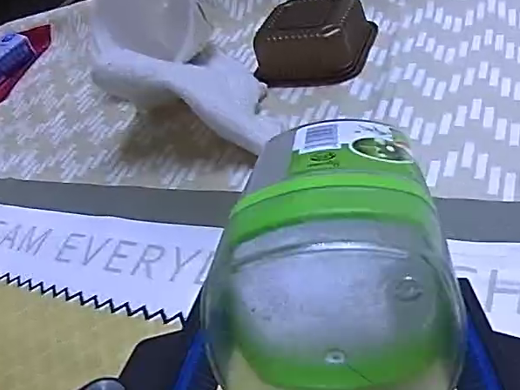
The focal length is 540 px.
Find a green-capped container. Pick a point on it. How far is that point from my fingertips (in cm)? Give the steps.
Where the fingertips would meet: pixel (339, 308), depth: about 12.9 cm
Green-capped container: pixel (332, 299), depth: about 8.7 cm
Ahead = object depth - fingertip depth = 8.7 - 12.9 = -4.2 cm
Right of the fingertips: about -0.2 cm
Down from the fingertips: about -1.3 cm
Distance = sqrt(ahead^2 + right^2 + down^2) = sqrt((-4.2)^2 + (-0.2)^2 + (-1.3)^2) = 4.4 cm
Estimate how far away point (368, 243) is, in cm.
9.2
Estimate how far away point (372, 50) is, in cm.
32.7
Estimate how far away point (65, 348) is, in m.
0.208
